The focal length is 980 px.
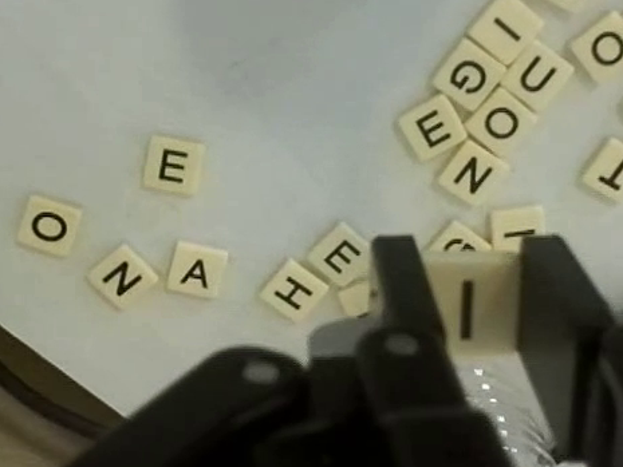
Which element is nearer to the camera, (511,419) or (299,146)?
(299,146)

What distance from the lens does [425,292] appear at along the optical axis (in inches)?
5.77

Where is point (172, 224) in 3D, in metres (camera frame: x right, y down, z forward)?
(-0.048, -0.003, 0.339)

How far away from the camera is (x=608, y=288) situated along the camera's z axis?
1.193 feet

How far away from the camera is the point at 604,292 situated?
36.4 centimetres

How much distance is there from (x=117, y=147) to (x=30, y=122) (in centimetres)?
2.9

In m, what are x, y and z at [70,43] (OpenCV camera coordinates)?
(-0.078, -0.061, 0.312)

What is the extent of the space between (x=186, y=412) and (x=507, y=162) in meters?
0.241

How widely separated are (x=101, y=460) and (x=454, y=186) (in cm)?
24.7

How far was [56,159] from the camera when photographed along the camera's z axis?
32.7 cm

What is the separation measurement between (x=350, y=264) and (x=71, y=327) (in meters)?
0.102

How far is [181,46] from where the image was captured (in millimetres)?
314

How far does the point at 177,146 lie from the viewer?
0.327 m

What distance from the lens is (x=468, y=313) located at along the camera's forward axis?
0.549 feet

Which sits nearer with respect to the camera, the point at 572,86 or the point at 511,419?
the point at 572,86

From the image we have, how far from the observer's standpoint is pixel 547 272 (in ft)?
0.509

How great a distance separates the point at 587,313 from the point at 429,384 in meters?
0.033

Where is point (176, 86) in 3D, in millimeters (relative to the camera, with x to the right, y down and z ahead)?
(-44, -48, 319)

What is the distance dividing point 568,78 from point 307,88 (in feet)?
0.283

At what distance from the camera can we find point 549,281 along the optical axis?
153 mm
